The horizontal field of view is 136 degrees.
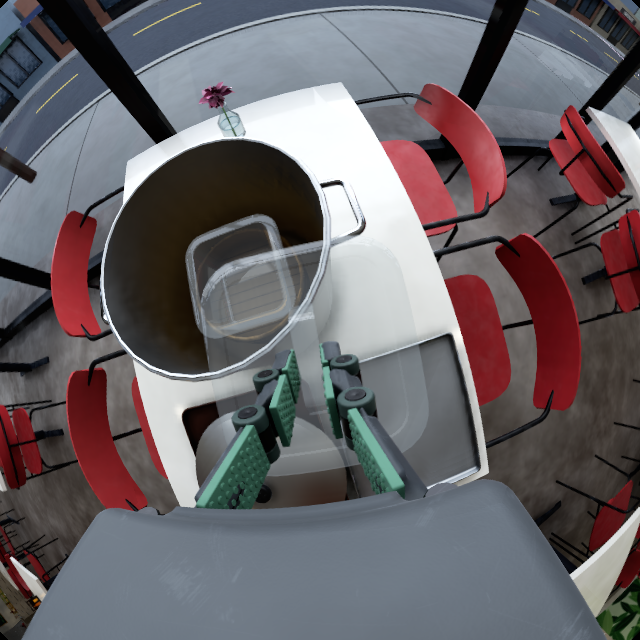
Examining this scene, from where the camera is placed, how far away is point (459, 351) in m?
0.515

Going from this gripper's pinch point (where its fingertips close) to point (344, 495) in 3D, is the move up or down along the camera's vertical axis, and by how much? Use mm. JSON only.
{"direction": "down", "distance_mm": 323}

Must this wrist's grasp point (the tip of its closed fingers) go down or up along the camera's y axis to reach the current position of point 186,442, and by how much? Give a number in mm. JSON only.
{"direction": "down", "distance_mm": 249}

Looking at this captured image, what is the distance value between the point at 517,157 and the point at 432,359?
76.70 inches

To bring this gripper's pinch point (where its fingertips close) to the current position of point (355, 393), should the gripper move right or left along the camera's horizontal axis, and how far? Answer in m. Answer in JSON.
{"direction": "right", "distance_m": 0.021}

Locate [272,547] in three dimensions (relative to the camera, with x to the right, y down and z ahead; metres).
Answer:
(-0.008, 0.037, 0.032)

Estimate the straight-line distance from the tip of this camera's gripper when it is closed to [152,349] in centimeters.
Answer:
23.9

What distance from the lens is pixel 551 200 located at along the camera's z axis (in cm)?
127.6

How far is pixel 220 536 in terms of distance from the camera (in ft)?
0.113

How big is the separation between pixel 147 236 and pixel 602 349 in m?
2.444

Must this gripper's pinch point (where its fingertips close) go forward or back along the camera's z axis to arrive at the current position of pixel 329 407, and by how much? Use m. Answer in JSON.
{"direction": "back", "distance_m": 0.054}

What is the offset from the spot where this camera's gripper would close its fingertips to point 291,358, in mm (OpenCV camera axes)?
(-12, -10, 4)

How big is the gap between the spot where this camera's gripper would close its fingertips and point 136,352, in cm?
21.8

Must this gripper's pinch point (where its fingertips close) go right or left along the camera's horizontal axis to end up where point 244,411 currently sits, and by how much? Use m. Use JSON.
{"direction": "left", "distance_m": 0.026}

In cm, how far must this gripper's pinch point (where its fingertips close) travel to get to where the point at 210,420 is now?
46.6

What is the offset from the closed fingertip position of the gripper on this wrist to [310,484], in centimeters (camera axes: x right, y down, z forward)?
(-1.2, 28.6, 29.1)

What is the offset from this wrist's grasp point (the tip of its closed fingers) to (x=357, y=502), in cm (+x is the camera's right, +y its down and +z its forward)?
(1.4, 0.2, -12.2)

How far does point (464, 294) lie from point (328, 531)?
919 millimetres

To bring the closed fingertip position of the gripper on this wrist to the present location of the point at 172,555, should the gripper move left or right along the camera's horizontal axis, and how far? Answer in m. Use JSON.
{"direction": "left", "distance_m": 0.019}

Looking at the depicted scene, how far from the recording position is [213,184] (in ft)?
1.182
